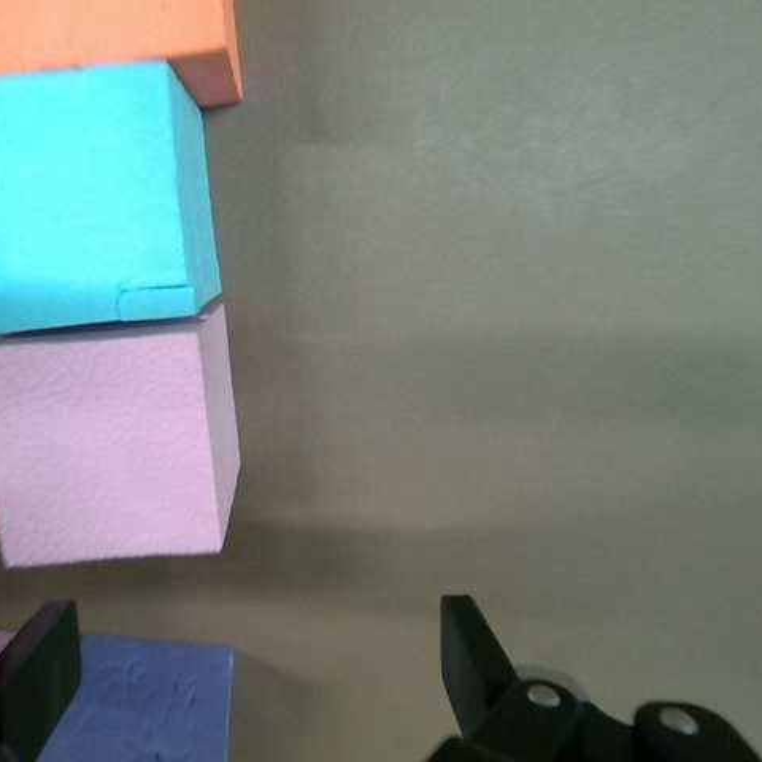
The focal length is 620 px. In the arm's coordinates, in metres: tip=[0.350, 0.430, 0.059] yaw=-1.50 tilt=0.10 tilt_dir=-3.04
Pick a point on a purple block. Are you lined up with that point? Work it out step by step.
Purple block: at (148, 699)
Where the gripper would land: (270, 505)
Error right in the picture ≈ -0.042 m
Error up in the picture ≈ -0.058 m
Picture right, in the arm's axes = (cos(yaw), sin(yaw)) = (cos(-1.50), sin(-1.50)) = (0.071, -0.997)
Picture up, in the arm's axes = (-sin(yaw), cos(yaw)) = (0.997, 0.071)
Move = error right · picture right + error up · picture up = -0.042 · (0.071, -0.997) + (-0.058) · (0.997, 0.071) = (-0.061, 0.038) m
New position = tip + move = (0.350, 0.430) + (-0.061, 0.038) = (0.289, 0.468) m
Length of the move = √((-0.061)² + 0.038²) = 0.072 m
Lined up (within 0.02 m)? 0.072 ≥ 0.02, so no
